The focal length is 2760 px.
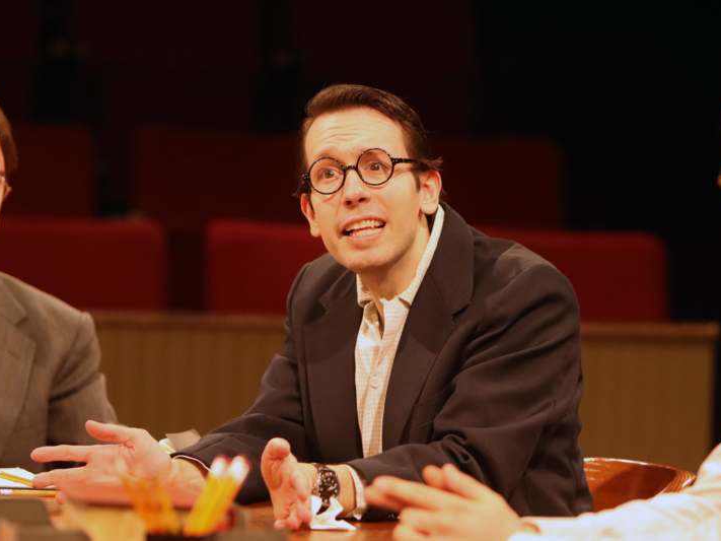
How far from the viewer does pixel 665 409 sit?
28.7 ft

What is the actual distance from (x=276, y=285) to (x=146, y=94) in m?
2.86

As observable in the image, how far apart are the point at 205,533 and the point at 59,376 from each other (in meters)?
2.87

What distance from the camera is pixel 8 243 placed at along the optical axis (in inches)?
346

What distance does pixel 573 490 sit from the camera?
4.84 metres

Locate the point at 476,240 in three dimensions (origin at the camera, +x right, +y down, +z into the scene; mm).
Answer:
(223, -59, 5319)

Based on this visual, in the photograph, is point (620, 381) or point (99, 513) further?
point (620, 381)

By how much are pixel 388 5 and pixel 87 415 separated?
6.42 metres

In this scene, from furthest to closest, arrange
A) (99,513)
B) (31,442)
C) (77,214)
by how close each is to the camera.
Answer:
(77,214), (31,442), (99,513)

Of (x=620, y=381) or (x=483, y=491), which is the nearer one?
(x=483, y=491)

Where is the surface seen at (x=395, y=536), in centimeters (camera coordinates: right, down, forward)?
(5, 35, 361)

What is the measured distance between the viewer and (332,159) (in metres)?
5.05

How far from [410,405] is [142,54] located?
6.89 metres

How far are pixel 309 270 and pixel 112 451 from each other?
3.47 feet

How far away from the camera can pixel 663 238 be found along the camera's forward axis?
38.4ft

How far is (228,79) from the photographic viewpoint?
11684 mm

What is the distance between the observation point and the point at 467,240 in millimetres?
5249

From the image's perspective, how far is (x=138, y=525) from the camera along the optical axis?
3250 mm

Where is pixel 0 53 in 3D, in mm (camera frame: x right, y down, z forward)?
(-1465, -883, 11244)

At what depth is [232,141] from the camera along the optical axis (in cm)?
1051

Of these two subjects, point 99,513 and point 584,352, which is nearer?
point 99,513

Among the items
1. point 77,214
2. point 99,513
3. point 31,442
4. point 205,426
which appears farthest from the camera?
point 77,214

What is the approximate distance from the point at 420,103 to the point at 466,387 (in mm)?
7254
